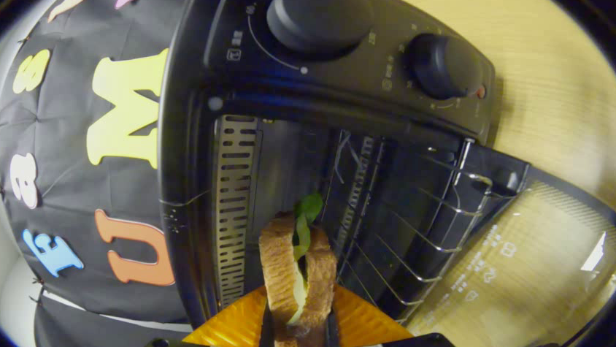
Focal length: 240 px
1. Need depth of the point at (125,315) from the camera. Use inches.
Estimated at 21.9 in.
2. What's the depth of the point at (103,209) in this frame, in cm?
Somewhere near 50.5 cm.
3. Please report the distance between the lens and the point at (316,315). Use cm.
The point at (316,315) sits about 8.8 cm away.
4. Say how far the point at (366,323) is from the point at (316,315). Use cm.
The distance is about 2.3 cm.
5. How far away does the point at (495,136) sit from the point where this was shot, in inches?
It's 4.5 in away.
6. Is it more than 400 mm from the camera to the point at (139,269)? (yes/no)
yes
